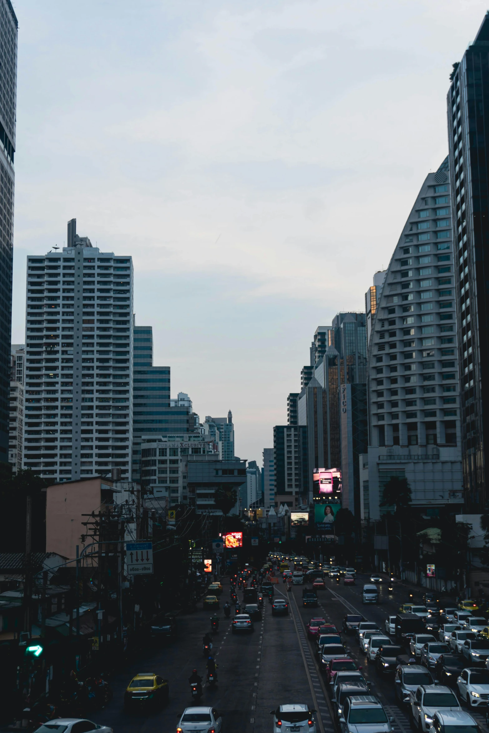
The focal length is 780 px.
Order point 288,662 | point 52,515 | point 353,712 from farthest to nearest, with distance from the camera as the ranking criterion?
point 52,515 > point 288,662 > point 353,712

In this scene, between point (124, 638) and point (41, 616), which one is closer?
point (41, 616)

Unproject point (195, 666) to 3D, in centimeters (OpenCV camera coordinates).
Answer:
(-277, 1707, 4466)

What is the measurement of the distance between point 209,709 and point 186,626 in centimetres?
4123

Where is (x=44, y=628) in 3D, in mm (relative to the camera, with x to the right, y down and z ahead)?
(-9315, 12219, 36562)

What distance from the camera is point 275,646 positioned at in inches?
2041

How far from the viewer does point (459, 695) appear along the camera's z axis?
106 feet

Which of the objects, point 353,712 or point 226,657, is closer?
point 353,712

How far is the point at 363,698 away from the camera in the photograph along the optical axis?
86.7 feet

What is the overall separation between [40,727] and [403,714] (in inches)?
558

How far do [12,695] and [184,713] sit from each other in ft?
38.8

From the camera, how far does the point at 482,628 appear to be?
49.2m

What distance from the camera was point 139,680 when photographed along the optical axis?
34438mm

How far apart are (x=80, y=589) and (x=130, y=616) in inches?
251

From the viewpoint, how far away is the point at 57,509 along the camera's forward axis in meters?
70.9

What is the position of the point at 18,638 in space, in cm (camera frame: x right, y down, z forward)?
(-1008, 1215, 3497)

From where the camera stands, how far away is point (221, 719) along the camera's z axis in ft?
93.5

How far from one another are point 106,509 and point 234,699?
34960 millimetres

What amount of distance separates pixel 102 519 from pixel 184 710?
3555 cm

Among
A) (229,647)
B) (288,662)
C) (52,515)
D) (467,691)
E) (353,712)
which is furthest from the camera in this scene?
(52,515)

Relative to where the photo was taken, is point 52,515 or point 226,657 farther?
point 52,515

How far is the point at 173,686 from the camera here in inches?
1517

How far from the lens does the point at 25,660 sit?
114 ft
